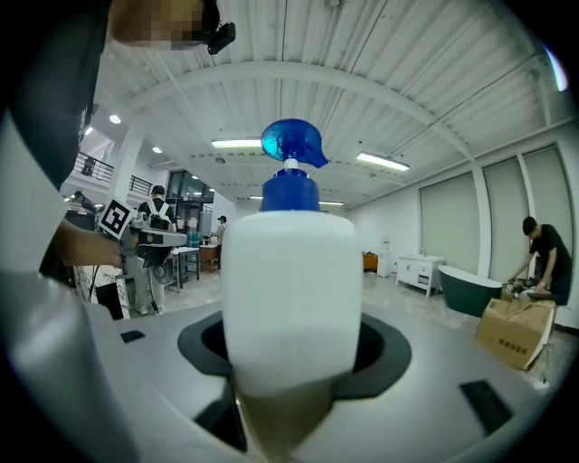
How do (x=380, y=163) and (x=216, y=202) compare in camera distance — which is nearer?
(x=380, y=163)

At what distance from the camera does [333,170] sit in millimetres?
2860

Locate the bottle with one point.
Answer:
(289,298)

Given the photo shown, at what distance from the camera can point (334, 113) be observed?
1.526 m

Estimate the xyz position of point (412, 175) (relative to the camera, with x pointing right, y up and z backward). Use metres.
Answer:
(3.151, 1.435, -2.724)

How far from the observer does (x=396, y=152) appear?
6.276 feet

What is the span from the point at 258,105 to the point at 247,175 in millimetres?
2489

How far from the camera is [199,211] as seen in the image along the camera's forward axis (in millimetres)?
6693

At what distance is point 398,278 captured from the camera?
281.3 cm

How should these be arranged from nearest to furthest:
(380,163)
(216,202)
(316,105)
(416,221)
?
(316,105) < (380,163) < (416,221) < (216,202)

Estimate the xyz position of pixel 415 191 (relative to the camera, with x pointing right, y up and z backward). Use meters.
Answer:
(3.330, 1.068, -2.858)

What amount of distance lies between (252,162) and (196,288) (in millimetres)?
2955

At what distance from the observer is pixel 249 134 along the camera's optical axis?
202.6 centimetres

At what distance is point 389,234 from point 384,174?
6.399 feet

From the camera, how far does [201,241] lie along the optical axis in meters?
6.012

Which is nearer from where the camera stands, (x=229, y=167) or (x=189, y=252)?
(x=189, y=252)

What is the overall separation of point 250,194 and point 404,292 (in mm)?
6144

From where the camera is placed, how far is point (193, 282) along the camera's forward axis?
2666mm
